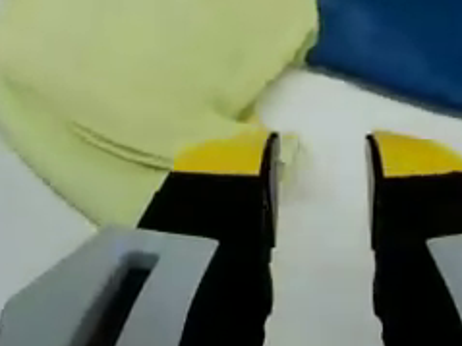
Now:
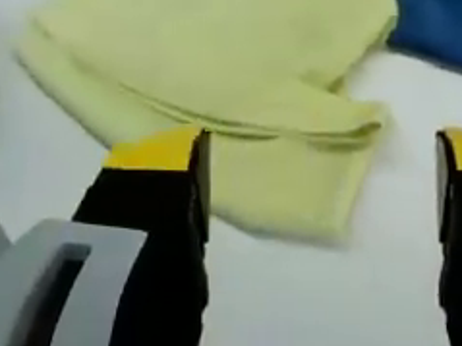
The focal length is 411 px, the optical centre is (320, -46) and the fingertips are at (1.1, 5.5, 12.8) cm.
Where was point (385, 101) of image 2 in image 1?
[297, 129]
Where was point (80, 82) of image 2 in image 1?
[14, 105]
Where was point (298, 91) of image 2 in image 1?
[206, 118]
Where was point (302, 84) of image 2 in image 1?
[211, 109]
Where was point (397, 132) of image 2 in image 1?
[311, 163]
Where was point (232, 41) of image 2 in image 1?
[149, 59]
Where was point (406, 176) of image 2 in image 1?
[322, 210]
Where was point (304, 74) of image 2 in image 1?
[214, 97]
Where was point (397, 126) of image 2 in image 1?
[311, 156]
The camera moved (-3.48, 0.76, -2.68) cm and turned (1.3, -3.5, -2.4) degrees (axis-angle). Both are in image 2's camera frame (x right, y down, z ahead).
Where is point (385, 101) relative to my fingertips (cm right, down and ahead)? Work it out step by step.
Same point in image 1: (297, 129)
Lens distortion: large, but it has little effect on this depth
Corrected for the turn = (297, 129) rotated by (-1.3, 3.5, 2.4) degrees = (314, 139)
Disparity in x = 314 - 385 = -71 px
Pixels from centre = 314 - 320 = -6 px
Depth = (focal length * move right - pixels from centre * move ahead) / disparity = (411 * (-3.48) - (-6) * (-2.68)) / (-71) = (-1430.28 - 16.08) / (-71) = -1446.36 / (-71) = 20.4 cm
Right of the camera ~ 3.4 cm
Down from the camera ~ 7.7 cm
From the fingertips = (right, down, depth) - fingertips = (3.4, 7.7, 20.4) - (1.1, 5.5, 12.8) = (2.3, 2.2, 7.6) cm
If I closed now, would that point be between the fingertips? no
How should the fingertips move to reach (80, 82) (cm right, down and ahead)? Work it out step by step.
Same point in image 1: (14, 105)
Lens distortion: too large to triangulate
Depth ~ 27.3 cm
Right of the camera ~ -19.0 cm
Down from the camera ~ 10.1 cm
From the fingertips = (right, down, depth) - fingertips = (-19.0, 10.1, 27.3) - (1.1, 5.5, 12.8) = (-20.1, 4.6, 14.5) cm
If I closed now, would that point be between the fingertips? no
